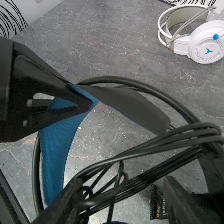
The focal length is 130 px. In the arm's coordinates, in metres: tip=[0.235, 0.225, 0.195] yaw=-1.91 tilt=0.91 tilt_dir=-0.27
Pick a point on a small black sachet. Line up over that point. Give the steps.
Small black sachet: pixel (157, 205)
Where the gripper would land: (129, 177)
Error right in the picture ≈ 0.051 m
Error up in the picture ≈ -0.043 m
Picture right, in the arm's axes = (cos(yaw), sin(yaw)) = (cos(-1.91), sin(-1.91)) = (-0.333, -0.943)
Picture up, in the arm's axes = (-sin(yaw), cos(yaw)) = (0.943, -0.333)
Move = error right * picture right + error up * picture up = 0.051 * (-0.333, -0.943) + (-0.043) * (0.943, -0.333) = (-0.058, -0.034) m
New position = tip + move = (0.235, 0.225) + (-0.058, -0.034) = (0.177, 0.191) m
Distance to move = sqrt((-0.058)^2 + (-0.034)^2) = 0.067 m
Already lined up (within 0.02 m)? 0.067 >= 0.02, so no
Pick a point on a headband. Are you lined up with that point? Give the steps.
Headband: pixel (205, 38)
Where the gripper would land: (129, 177)
Error right in the picture ≈ 0.183 m
Error up in the picture ≈ 0.264 m
Picture right, in the arm's axes = (cos(yaw), sin(yaw)) = (cos(-1.91), sin(-1.91)) = (-0.333, -0.943)
Picture up, in the arm's axes = (-sin(yaw), cos(yaw)) = (0.943, -0.333)
Move = error right * picture right + error up * picture up = 0.183 * (-0.333, -0.943) + 0.264 * (0.943, -0.333) = (0.188, -0.260) m
New position = tip + move = (0.235, 0.225) + (0.188, -0.260) = (0.423, -0.035) m
Distance to move = sqrt(0.188^2 + (-0.260)^2) = 0.321 m
Lined up (within 0.02 m)? 0.321 >= 0.02, so no
